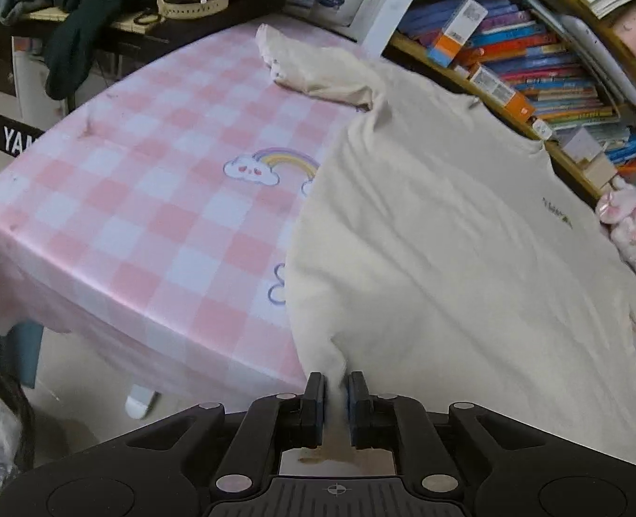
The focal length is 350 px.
I'd like the distance from the camera to the surface at <580, 64>. Spell it out.
Answer: forty-eight centimetres
I'd like the distance from the camera to the surface at <330, 171>. Spell it out.
Answer: twenty-seven centimetres
I'd like the distance from the camera to the surface at <514, 153>. Spell it out.
Answer: fifty-two centimetres
I'd like the distance from the camera to the surface at <134, 27>. Spell it out.
Answer: thirty-two centimetres
I'd like the distance from the camera to the surface at <64, 292>. Spell it out.
Answer: seventeen centimetres
